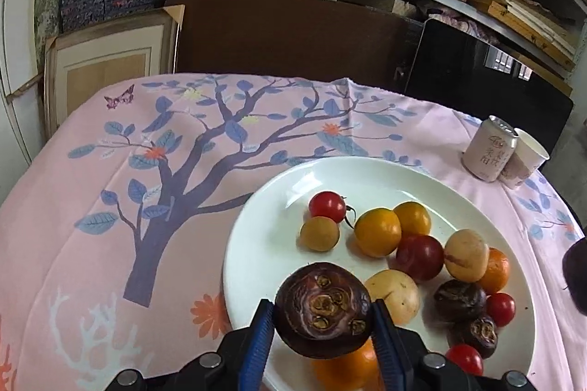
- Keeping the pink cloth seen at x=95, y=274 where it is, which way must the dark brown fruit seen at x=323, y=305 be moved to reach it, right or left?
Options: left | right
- left
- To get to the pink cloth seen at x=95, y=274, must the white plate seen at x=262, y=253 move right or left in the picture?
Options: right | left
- left
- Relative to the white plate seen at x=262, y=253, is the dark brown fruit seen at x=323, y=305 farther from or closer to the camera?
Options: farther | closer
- closer
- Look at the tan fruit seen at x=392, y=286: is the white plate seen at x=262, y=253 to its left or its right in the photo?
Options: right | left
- left
